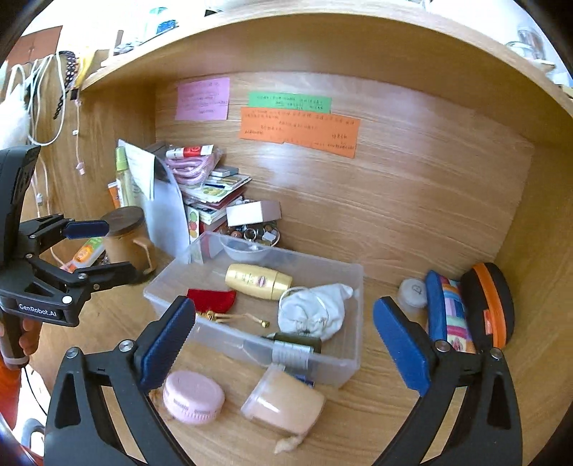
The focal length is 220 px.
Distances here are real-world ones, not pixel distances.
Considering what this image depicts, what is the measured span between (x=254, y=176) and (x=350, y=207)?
0.609 ft

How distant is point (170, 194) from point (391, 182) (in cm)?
36.2

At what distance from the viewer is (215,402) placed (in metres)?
0.160

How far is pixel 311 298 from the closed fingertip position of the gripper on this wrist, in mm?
159

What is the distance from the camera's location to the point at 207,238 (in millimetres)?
357

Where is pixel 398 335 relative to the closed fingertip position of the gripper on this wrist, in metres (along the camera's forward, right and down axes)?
(-0.050, 0.048, 0.005)

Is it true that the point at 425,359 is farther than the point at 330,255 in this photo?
No

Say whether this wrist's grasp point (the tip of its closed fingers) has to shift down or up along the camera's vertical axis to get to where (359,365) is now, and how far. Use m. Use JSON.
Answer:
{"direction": "down", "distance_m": 0.085}

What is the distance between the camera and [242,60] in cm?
22.3

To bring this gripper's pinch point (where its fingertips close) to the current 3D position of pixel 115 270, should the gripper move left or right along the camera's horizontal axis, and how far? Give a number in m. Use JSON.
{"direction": "left", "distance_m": 0.127}

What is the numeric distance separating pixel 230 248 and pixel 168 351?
291 mm

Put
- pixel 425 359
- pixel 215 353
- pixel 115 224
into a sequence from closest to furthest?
pixel 425 359, pixel 215 353, pixel 115 224

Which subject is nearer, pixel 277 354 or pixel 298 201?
pixel 277 354

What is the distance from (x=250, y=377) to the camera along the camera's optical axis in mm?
228

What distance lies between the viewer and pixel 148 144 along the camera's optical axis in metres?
0.439

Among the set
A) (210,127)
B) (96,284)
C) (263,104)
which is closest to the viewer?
(96,284)

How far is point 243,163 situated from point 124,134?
0.982 ft

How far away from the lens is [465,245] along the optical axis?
29.1 cm

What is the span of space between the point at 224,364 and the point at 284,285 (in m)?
0.145

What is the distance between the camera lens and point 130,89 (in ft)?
1.040

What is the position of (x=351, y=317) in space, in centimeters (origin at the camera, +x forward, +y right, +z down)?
(26.6, 8.9, 10.3)

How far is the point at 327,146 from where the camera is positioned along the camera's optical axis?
12.87 inches

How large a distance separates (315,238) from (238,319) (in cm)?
20.5

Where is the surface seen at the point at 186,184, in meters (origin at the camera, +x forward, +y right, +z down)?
(0.349, -0.168, -0.094)

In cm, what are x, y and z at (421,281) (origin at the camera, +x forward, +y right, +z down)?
(35.2, 26.0, 8.2)

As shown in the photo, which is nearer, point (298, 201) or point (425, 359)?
point (425, 359)

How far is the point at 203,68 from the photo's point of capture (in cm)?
26.2
